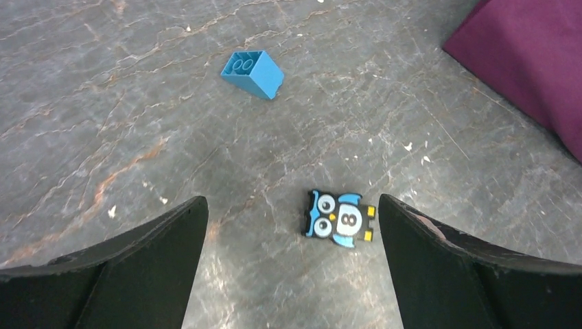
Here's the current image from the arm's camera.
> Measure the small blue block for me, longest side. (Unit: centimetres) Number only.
6.3
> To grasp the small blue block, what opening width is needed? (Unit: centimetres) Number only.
4.3
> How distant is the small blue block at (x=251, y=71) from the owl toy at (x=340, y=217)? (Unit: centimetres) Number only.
16.6
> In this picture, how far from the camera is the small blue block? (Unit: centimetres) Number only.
28.4
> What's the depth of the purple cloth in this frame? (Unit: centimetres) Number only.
29.6
